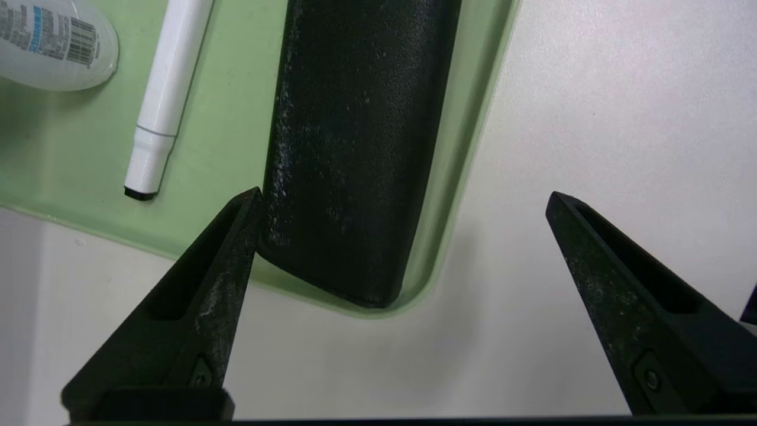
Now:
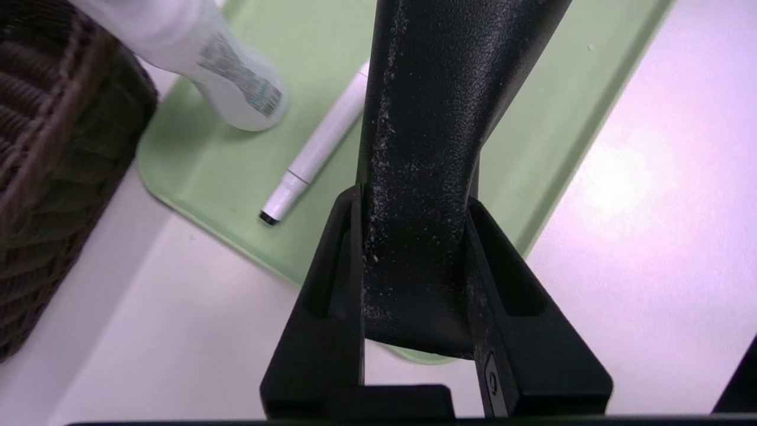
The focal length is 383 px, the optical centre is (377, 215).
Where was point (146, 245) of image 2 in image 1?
[31, 265]
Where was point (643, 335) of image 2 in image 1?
[655, 204]
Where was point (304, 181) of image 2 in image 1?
[163, 134]
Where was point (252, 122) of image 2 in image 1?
[63, 75]
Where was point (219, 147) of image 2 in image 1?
[59, 122]
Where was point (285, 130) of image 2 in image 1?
[127, 73]
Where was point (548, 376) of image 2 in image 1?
on the gripper
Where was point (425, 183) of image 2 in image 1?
moved
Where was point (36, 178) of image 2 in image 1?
out of view
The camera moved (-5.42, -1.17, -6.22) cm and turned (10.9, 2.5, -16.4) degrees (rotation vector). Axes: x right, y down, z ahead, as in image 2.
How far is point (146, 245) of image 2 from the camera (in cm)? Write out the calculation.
Match in image 1: (31, 265)
Lens distortion: small
Corrected for the turn = (31, 265) rotated by (-10.9, -2.5, 16.4) degrees = (-18, 234)
Shift in x = -18 − 146 = -164 px
Pixels from centre = -18 − 377 = -395 px
Depth = (focal length × move right − pixels from centre × move ahead) ÷ shift = (383 × (-5.42) − (-395) × (-6.22)) ÷ (-164) = (-2075.86 − 2456.9) ÷ (-164) = -4532.76 ÷ (-164) = 27.6 cm
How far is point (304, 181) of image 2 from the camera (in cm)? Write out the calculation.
Match in image 1: (163, 134)
Lens distortion: small
Corrected for the turn = (163, 134) rotated by (-10.9, -2.5, 16.4) degrees = (170, 148)
Shift in x = 170 − 304 = -134 px
Pixels from centre = 170 − 377 = -207 px
Depth = (focal length × move right − pixels from centre × move ahead) ÷ shift = (383 × (-5.42) − (-207) × (-6.22)) ÷ (-134) = (-2075.86 − 1287.54) ÷ (-134) = -3363.4 ÷ (-134) = 25.1 cm
